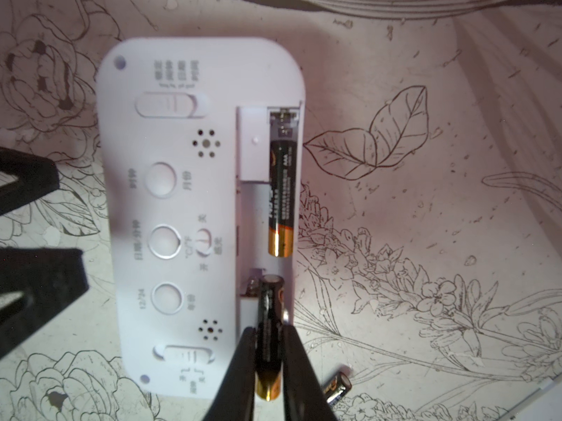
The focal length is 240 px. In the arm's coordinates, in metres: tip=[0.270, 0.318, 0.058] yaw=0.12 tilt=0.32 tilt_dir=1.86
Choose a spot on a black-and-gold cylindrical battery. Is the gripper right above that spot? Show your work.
Black-and-gold cylindrical battery: pixel (270, 291)
Going straight down, the gripper lands at: (269, 341)
Gap right in the image ≈ 0.001 m
Gap up in the image ≈ 0.022 m
Image right, in the arm's axes = (cos(yaw), sin(yaw)) = (cos(0.12), sin(0.12)) = (0.993, 0.120)
Image up, in the arm's axes = (-sin(yaw), cos(yaw)) = (-0.120, 0.993)
Move = gap right × image right + gap up × image up = 0.001 × (0.993, 0.120) + 0.022 × (-0.120, 0.993) = (-0.002, 0.022) m
New position = tip + move = (0.270, 0.318) + (-0.002, 0.022) = (0.268, 0.340) m
Length of the move = √((-0.002)² + 0.022²) = 0.022 m
Lined up (within 0.02 m)? 0.022 ≥ 0.02, so no
